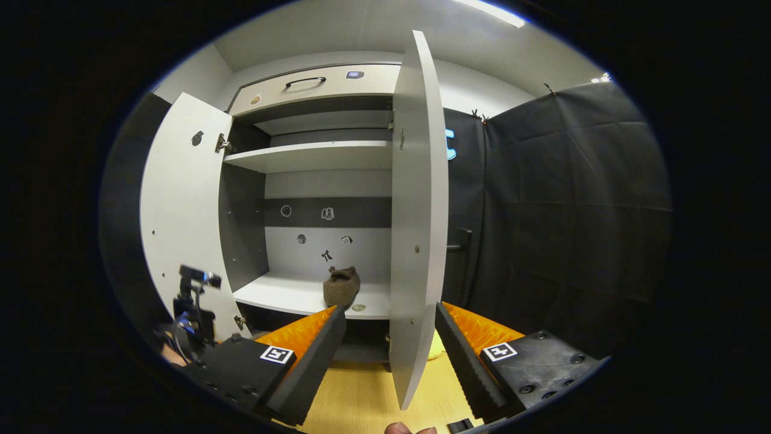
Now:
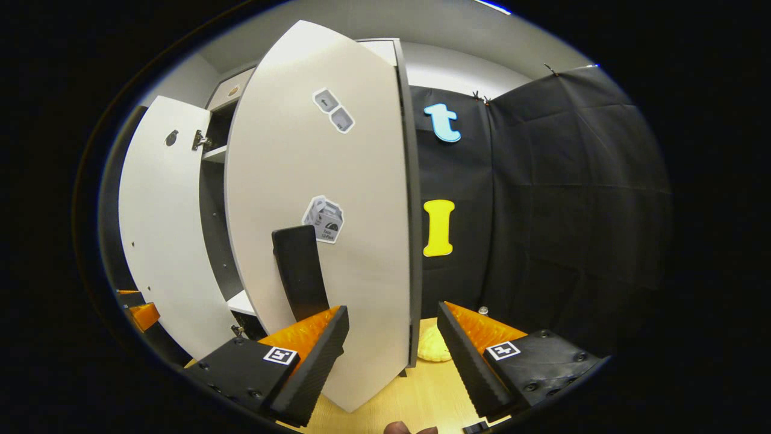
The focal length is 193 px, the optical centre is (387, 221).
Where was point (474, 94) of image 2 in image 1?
[473, 112]
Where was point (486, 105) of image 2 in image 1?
[483, 123]
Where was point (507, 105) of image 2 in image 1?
[503, 124]
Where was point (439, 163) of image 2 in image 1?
hidden
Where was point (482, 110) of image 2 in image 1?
[479, 128]
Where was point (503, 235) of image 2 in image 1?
[490, 248]
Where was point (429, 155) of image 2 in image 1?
hidden
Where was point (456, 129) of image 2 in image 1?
[452, 147]
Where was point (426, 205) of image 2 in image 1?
hidden
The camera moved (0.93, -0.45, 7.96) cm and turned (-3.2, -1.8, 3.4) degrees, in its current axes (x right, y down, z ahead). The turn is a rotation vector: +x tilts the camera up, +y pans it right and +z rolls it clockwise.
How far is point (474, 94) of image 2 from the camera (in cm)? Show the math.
In image 1: (473, 112)
Lens distortion: too large to triangulate
Estimated depth ≈ 94.6 cm
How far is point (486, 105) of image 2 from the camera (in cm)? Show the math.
In image 1: (483, 123)
Lens distortion: too large to triangulate
Estimated depth ≈ 93.9 cm
